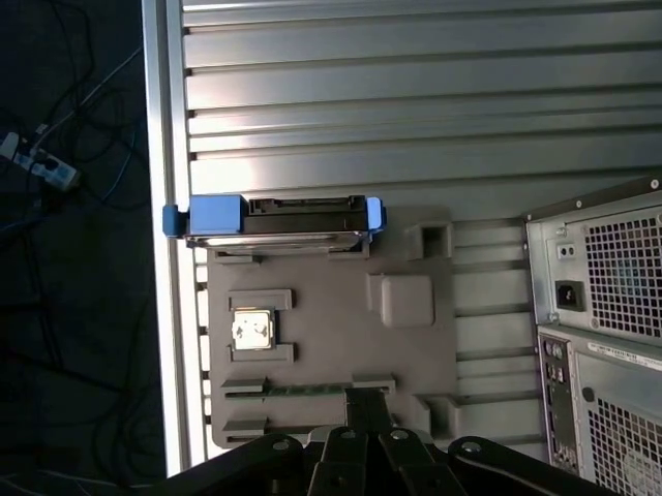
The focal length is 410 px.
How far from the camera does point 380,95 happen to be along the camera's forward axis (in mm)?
377

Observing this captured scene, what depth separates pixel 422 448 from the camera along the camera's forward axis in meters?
0.106

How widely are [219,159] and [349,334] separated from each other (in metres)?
0.197

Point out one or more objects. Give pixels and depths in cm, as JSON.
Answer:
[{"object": "disk", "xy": [273, 218], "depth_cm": 21.7}, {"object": "power strip", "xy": [35, 160], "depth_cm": 114.1}, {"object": "memory module", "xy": [300, 390], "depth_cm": 35.1}, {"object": "processor chip", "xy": [252, 331], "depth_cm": 34.8}, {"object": "grey fixture tray", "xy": [331, 310], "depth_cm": 36.2}]

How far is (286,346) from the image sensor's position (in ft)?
1.152

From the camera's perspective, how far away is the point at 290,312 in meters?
0.361

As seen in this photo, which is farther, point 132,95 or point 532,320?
point 132,95

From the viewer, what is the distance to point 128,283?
116.3 cm

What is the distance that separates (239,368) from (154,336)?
916mm

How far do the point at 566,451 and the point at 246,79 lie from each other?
1.388 feet

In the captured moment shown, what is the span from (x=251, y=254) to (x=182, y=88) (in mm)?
174

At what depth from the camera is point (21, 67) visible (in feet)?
3.888

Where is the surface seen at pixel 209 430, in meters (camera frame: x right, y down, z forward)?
(-0.109, 0.159, 0.365)

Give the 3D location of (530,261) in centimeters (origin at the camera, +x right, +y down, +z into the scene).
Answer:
(18.0, 0.8, 36.7)

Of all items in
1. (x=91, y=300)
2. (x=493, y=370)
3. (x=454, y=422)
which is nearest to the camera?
(x=454, y=422)

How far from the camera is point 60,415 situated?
3.793 ft

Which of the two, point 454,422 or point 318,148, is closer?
point 454,422

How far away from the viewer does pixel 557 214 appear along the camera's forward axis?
0.317m
